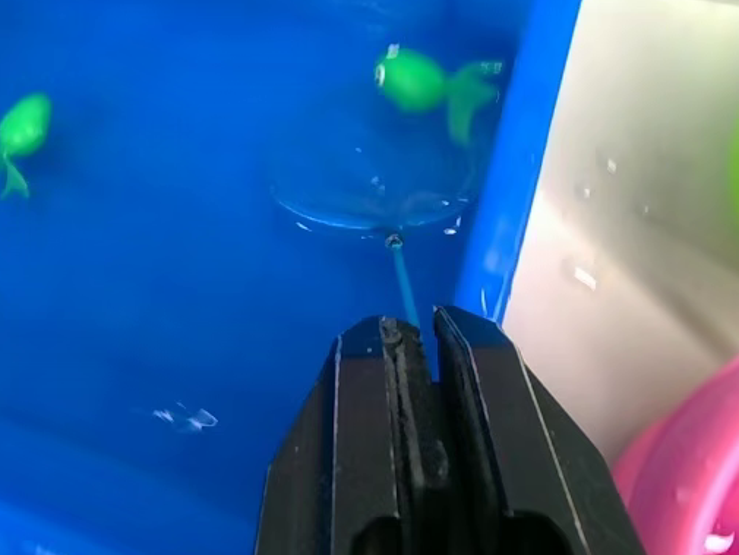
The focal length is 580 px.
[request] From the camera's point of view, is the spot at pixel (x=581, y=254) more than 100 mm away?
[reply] yep
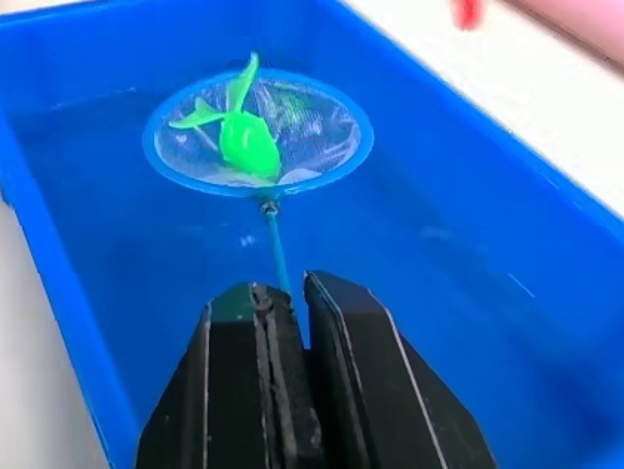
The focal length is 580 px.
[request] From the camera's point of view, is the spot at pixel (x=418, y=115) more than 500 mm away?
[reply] nope
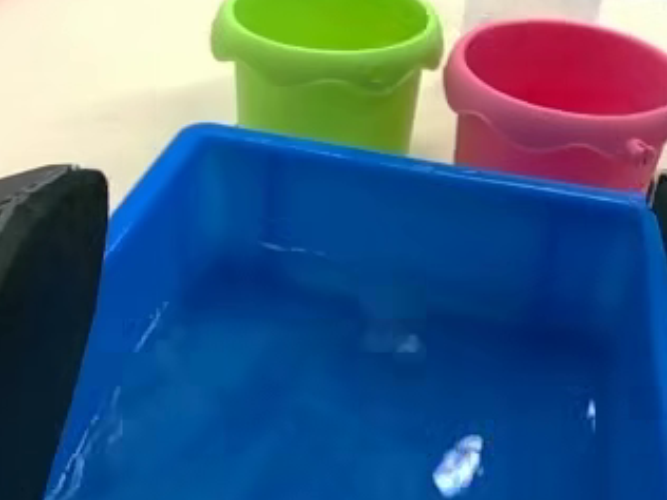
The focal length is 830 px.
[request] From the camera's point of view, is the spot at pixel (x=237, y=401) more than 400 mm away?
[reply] nope
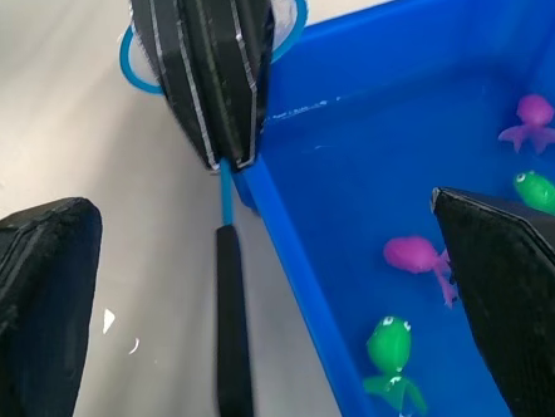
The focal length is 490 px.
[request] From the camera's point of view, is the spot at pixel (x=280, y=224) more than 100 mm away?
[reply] yep
